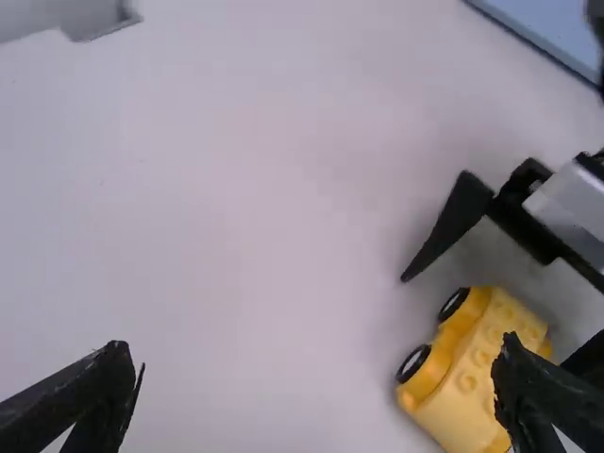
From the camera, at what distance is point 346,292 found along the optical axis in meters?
0.24

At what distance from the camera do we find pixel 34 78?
287 mm

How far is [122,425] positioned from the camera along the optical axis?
0.09 metres

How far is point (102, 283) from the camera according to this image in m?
0.22

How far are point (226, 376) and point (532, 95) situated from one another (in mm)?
389

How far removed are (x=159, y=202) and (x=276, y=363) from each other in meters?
0.13

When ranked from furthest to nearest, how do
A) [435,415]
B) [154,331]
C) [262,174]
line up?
[262,174]
[154,331]
[435,415]

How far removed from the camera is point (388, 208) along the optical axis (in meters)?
0.28

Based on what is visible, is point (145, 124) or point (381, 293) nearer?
point (381, 293)

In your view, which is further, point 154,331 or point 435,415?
point 154,331

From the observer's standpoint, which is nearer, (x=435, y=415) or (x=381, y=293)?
(x=435, y=415)

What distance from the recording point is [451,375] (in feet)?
0.61

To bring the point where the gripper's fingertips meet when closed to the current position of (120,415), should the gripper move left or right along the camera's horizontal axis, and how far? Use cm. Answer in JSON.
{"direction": "left", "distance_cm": 4.7}

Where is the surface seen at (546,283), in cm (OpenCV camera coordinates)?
(17.3, 3.9, 26.6)

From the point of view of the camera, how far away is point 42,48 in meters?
0.30

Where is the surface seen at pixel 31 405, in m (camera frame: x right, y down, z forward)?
(-0.048, 0.030, 0.063)

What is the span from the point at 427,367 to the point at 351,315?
5.6 cm

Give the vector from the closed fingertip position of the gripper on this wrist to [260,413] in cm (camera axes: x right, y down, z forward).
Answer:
(-2.8, 6.5, 10.4)

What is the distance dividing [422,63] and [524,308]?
10.44 inches

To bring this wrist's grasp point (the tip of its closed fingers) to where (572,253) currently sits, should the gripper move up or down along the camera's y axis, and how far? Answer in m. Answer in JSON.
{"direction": "up", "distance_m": 0.022}

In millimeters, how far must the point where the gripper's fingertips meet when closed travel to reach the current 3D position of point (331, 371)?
130

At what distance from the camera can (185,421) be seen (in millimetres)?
191

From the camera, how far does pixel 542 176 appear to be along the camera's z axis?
20.0cm

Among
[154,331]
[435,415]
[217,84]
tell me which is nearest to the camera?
[435,415]

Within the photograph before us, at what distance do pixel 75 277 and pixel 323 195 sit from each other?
16.8 centimetres

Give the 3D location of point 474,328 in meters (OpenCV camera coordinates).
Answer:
(0.092, 0.055, 0.205)

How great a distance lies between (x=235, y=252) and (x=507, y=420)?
18.3 cm
